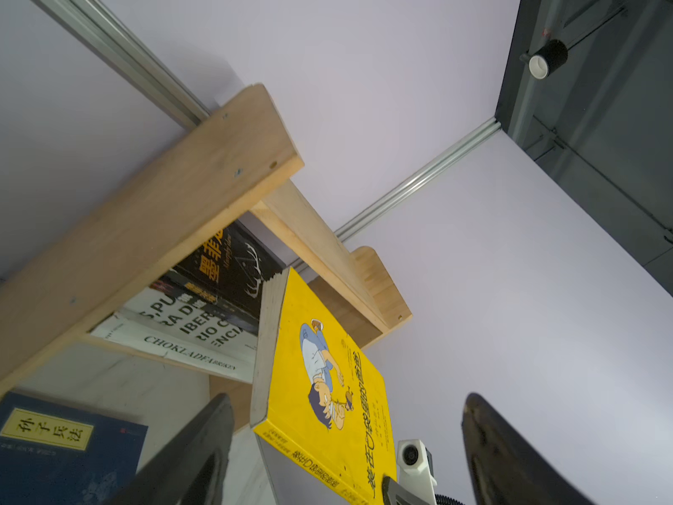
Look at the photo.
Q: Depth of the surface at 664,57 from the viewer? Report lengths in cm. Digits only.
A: 191.4
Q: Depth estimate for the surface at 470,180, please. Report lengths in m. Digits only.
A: 0.752
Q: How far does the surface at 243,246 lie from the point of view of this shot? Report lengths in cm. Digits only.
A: 41.7
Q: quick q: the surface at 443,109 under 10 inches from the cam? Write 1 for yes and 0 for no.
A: 0
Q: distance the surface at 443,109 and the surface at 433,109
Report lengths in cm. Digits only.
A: 3.1
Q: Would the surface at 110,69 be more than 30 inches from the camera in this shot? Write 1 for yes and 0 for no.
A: 0
